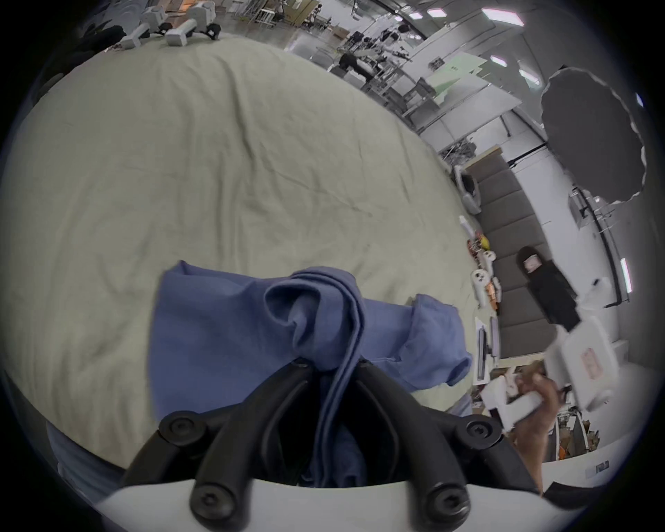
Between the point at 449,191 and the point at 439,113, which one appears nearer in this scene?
the point at 449,191

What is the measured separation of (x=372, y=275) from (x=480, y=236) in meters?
0.79

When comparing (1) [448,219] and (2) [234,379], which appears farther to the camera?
(1) [448,219]

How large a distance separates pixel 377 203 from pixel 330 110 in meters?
0.26

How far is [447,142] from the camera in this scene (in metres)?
2.07

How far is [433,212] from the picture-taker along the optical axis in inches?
18.32

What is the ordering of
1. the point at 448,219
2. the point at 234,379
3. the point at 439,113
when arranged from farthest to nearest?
the point at 439,113 > the point at 448,219 > the point at 234,379

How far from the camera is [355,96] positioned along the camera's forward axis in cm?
50.3

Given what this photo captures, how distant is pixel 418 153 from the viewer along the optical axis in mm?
613

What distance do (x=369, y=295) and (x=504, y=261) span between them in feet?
3.02

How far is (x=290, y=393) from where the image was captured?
6.7 centimetres

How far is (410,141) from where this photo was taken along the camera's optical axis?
0.62 m

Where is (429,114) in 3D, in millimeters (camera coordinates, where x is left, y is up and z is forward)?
(-1760, 2761, 2562)

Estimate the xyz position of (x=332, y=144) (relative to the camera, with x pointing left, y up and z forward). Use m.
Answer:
(0.000, 0.210, 0.297)

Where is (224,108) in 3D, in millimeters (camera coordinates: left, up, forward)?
(153, 226, 192)

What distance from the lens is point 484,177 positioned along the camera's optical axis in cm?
84.0

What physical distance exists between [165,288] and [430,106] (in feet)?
14.34

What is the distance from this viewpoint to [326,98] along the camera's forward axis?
37.1 cm

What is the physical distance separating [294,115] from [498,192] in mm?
1087

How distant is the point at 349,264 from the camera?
0.751 feet

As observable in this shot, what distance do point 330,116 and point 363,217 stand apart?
262mm

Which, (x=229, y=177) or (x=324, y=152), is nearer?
(x=229, y=177)

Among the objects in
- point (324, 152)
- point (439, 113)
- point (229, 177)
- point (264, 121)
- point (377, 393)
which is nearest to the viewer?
point (377, 393)
